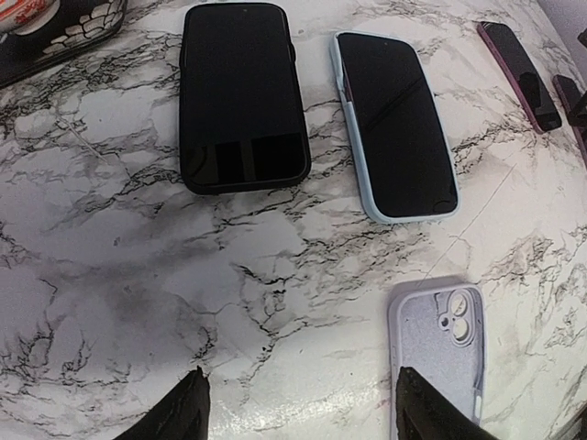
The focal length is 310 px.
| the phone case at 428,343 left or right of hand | Right |
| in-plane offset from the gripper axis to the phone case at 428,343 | Right 8.4 centimetres, then down 5.8 centimetres |
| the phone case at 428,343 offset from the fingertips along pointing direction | 7.1 centimetres |
